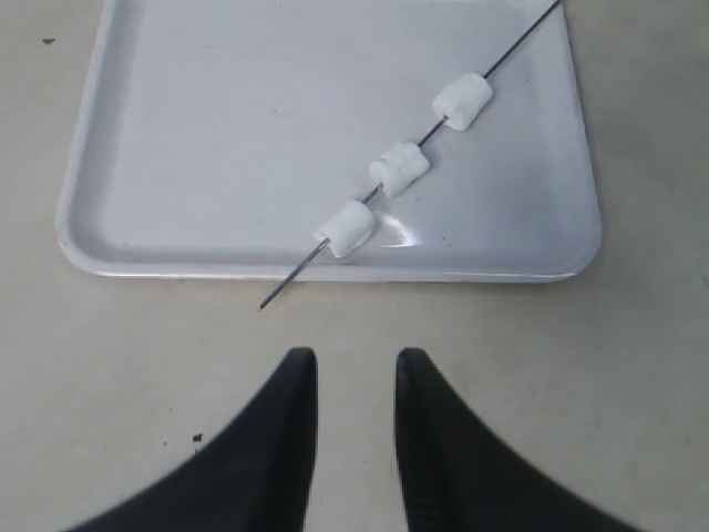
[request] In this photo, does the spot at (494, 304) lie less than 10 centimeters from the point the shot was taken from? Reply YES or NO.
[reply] NO
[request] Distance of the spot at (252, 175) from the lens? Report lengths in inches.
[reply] Around 10.8 inches.
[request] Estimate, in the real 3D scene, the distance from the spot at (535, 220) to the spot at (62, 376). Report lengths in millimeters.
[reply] That's roughly 227 millimeters.
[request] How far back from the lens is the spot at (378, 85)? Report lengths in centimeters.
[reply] That's 29.7 centimeters.
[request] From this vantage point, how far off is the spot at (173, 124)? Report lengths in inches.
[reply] 11.2 inches.
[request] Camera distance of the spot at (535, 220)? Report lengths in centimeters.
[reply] Roughly 26.9 centimeters.
